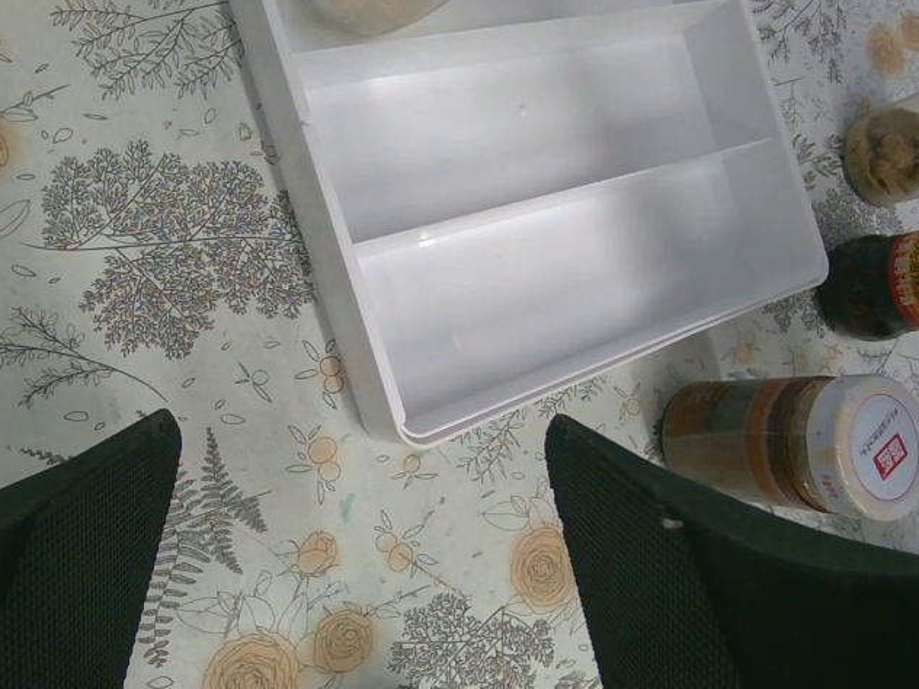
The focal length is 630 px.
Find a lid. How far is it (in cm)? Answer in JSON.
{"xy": [870, 449], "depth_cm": 25.4}
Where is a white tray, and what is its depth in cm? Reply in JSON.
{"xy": [540, 169], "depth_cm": 32.3}
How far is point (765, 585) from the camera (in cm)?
6.8
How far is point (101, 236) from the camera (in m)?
0.249
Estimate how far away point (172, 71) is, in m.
0.265
